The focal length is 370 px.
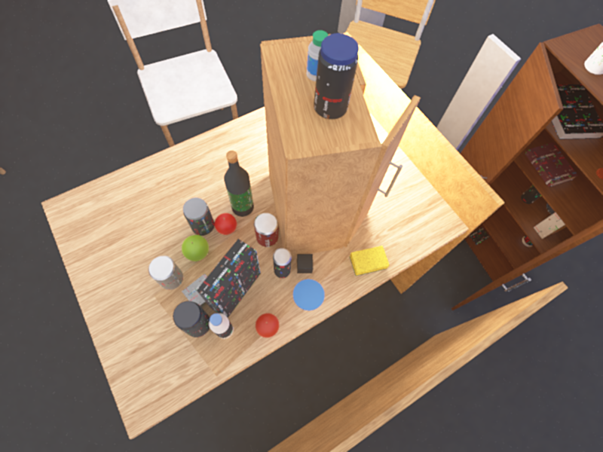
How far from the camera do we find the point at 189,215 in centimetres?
111.2

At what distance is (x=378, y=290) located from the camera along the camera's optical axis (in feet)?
6.696

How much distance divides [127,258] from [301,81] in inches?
31.02

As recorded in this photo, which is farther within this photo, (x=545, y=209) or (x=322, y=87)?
(x=545, y=209)

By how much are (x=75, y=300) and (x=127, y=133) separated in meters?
1.083

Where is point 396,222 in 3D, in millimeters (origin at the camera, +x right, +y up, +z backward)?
(326, 12, -1279)

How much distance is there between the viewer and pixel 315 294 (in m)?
1.157

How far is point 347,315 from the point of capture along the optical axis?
1977 mm

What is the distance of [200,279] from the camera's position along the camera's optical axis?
3.723ft

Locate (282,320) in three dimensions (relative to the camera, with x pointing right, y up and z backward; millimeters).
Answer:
(-58, -284, -1124)

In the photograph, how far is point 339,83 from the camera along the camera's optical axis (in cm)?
66.6

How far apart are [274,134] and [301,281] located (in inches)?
19.65

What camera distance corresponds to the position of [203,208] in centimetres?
112.4

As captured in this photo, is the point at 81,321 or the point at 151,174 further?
the point at 81,321

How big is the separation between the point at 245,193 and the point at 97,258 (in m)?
0.515

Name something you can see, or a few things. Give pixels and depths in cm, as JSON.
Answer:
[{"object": "jar", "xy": [198, 216], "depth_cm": 111.2}, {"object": "can", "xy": [166, 272], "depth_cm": 105.8}, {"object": "sponge", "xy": [368, 261], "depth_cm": 117.9}]

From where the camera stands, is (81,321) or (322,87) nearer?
(322,87)

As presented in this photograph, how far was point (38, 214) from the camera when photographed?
7.031 feet
